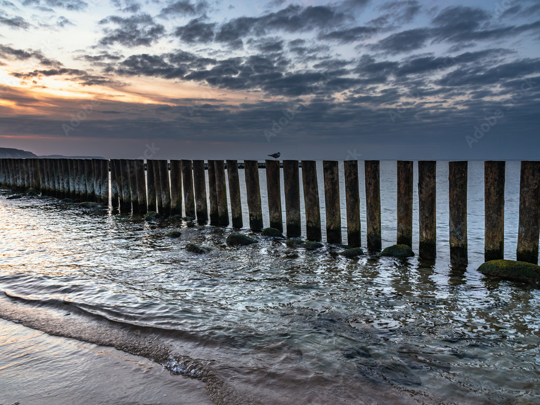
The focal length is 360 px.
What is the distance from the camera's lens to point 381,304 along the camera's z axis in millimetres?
5076

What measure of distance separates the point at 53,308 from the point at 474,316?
17.9 ft

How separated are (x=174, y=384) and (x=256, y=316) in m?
1.64

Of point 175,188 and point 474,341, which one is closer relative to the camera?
point 474,341

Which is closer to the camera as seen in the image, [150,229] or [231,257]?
[231,257]

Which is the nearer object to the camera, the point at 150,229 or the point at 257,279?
the point at 257,279

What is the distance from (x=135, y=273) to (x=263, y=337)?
127 inches

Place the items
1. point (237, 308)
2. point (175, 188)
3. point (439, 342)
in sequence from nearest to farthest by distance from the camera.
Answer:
point (439, 342) < point (237, 308) < point (175, 188)

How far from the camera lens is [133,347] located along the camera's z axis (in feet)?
11.8

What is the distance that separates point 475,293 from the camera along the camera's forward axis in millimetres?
5704

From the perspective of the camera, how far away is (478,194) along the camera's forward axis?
84.8 feet

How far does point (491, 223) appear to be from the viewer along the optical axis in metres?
6.88

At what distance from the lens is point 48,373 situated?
306 centimetres

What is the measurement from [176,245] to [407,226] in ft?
17.1

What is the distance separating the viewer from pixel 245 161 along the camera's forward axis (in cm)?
1004

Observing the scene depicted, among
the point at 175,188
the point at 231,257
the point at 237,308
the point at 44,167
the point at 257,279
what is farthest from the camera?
the point at 44,167

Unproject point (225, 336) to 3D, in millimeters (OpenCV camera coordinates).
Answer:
(-491, 1459, 3889)

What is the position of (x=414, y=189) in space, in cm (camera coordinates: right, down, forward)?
(1100, -97, 2785)

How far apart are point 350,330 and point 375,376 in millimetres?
960

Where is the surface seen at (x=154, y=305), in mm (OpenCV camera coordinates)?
(-1527, 1365, 4696)

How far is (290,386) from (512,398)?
1840 mm

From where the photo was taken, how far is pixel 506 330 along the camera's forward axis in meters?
4.40

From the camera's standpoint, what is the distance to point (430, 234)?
299 inches
